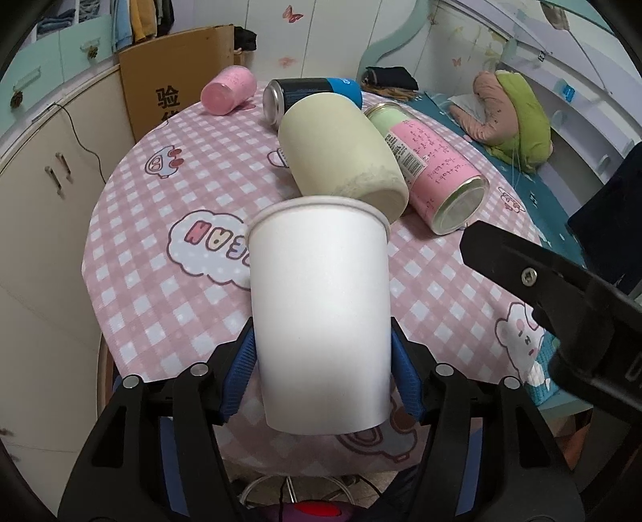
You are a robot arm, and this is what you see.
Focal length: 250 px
(1) Would a camera move just long enough to touch the white paper cup at (319, 283) be too short to touch the pink cup at (232, 86)?
[a] no
[b] yes
Solution: b
(2) Pulled directly away from the camera, would the white paper cup at (319, 283) lead the way ahead of the pink cup at (232, 86)?
[a] no
[b] yes
Solution: a
(3) To slip past the cardboard box at (152, 78) without contact, should the gripper travel along the right or left part of the frame?
[a] right
[b] left
Solution: a
(4) In which direction, right or left, would the cardboard box at (152, 78) travel across the frame if it were brought toward the middle?
[a] right
[b] left
Solution: a
